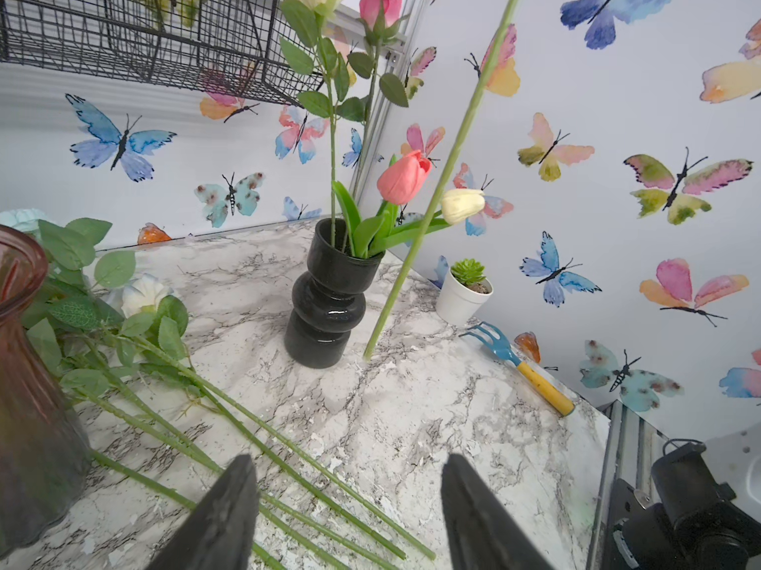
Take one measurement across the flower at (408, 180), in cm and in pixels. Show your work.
Real size: about 2.9 cm
Edge pixels: (392, 165), (418, 190)
Size in pixels = sqrt((418 - 392)^2 + (190 - 165)^2) = 36 px
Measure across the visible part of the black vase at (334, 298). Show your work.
Real size: about 10.0 cm
Edge pixels: (294, 284), (365, 310)
Size in pixels = sqrt((365 - 294)^2 + (310 - 284)^2) = 76 px
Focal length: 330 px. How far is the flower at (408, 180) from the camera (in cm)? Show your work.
Depth = focal length * real size / size in pixels = 330 * 2.9 / 36 = 26.6 cm
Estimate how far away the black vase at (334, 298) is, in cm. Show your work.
Depth = focal length * real size / size in pixels = 330 * 10.0 / 76 = 43.4 cm
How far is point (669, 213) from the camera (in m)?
0.55
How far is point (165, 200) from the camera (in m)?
0.58
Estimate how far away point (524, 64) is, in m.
0.63
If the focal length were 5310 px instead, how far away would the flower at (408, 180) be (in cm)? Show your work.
Depth = focal length * real size / size in pixels = 5310 * 2.9 / 36 = 427.8 cm
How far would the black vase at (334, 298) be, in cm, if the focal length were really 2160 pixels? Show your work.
Depth = focal length * real size / size in pixels = 2160 * 10.0 / 76 = 284.2 cm
